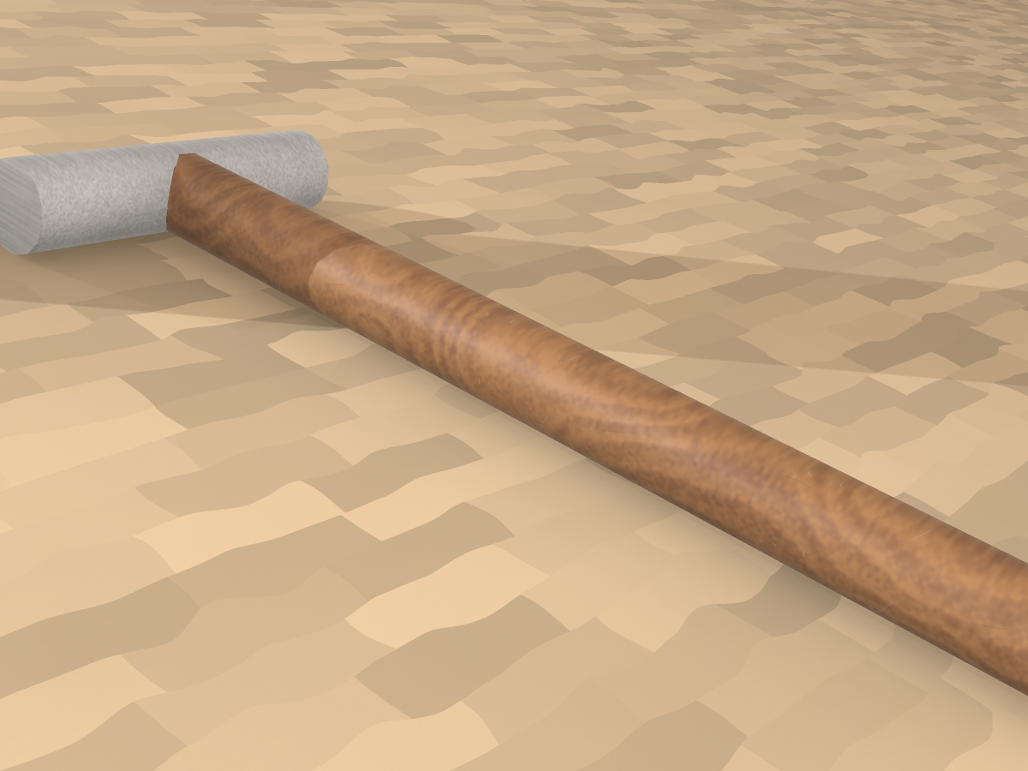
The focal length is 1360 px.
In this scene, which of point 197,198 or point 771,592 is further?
point 197,198

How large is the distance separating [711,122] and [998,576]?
0.493 m

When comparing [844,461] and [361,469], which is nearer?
[361,469]

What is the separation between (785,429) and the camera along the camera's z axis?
15.14 inches

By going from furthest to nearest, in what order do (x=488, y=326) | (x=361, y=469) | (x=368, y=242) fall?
(x=368, y=242), (x=488, y=326), (x=361, y=469)

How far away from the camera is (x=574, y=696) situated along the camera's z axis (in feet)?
0.826

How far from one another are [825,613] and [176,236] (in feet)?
0.750

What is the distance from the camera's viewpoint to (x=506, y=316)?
34.6 cm

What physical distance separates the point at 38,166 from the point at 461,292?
12.1cm

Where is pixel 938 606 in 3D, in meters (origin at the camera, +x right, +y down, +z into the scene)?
(0.088, 0.046, 0.282)

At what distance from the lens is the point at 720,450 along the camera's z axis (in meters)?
0.310

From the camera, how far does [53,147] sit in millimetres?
465

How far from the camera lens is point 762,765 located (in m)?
0.246

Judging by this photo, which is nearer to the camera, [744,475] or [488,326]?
[744,475]

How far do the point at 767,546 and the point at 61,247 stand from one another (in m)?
0.211

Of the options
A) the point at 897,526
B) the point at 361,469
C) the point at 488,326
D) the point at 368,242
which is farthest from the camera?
the point at 368,242

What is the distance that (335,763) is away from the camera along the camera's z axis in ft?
0.728

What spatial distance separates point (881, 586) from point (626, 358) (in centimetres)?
13.5

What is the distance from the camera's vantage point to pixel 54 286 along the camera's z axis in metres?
0.364

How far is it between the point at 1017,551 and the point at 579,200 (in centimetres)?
25.3

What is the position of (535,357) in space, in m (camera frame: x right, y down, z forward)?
(0.005, -0.007, 0.335)

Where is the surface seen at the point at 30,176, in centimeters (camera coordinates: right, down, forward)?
(-12.9, -5.6, 36.5)

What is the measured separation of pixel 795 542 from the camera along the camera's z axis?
11.78 inches
